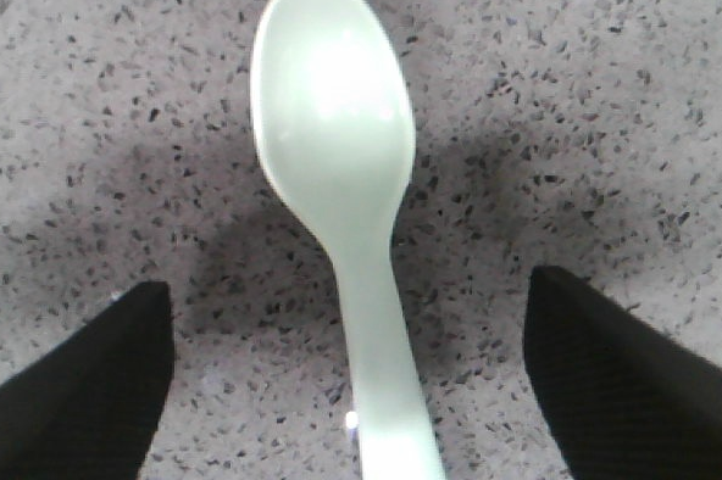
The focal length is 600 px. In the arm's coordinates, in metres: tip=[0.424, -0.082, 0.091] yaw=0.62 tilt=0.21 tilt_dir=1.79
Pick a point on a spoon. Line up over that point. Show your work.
Spoon: pixel (335, 138)
Where the gripper would land: (338, 285)
Offset right in the picture ≈ 0.000 m
Offset up in the picture ≈ 0.032 m
Picture right, in the arm's axes = (cos(yaw), sin(yaw)) = (cos(0.62), sin(0.62)) = (0.814, 0.581)
Picture up, in the arm's axes = (-sin(yaw), cos(yaw)) = (-0.581, 0.814)
Move = offset right × picture right + offset up × picture up = 0.000 × (0.814, 0.581) + 0.032 × (-0.581, 0.814) = (-0.019, 0.026) m
Goal = tip + move = (0.424, -0.082) + (-0.019, 0.026) = (0.405, -0.056) m
Distance to move = √((-0.019)² + 0.026²) = 0.032 m
Already lined up (within 0.02 m)? 0.032 ≥ 0.02, so no
